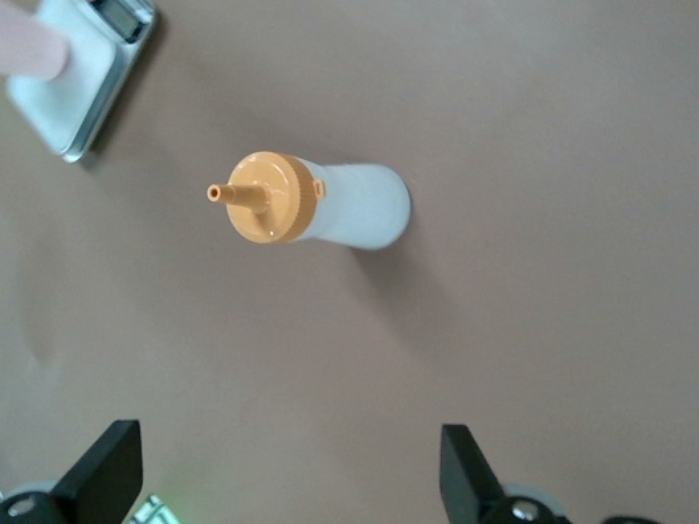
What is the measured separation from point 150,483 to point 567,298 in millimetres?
490

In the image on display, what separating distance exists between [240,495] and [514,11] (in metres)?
0.502

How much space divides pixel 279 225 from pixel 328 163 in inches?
7.03

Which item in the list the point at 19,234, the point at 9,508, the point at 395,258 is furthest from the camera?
the point at 19,234

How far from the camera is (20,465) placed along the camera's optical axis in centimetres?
68.9

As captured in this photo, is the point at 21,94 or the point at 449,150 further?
the point at 21,94

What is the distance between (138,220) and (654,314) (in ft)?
1.617

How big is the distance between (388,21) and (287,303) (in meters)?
0.260

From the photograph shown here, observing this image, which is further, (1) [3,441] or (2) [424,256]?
(1) [3,441]

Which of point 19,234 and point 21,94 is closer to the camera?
point 21,94

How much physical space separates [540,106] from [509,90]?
26 mm

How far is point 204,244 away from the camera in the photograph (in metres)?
0.518

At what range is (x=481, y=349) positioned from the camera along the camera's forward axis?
40.2 centimetres

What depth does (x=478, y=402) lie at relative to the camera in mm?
405

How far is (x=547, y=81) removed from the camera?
0.368m

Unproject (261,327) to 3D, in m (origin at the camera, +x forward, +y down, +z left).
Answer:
(0.493, 0.063, 0.085)

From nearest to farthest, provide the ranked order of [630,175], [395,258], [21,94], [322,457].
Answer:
[630,175] < [395,258] < [322,457] < [21,94]

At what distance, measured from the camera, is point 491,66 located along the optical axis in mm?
384

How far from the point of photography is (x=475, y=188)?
0.395 metres

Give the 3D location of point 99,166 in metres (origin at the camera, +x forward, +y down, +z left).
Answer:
(0.581, -0.112, 0.291)

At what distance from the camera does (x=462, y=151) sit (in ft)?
1.306

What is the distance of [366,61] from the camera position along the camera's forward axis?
0.428 meters

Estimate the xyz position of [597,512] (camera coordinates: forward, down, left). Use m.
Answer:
(0.373, 0.178, -0.176)
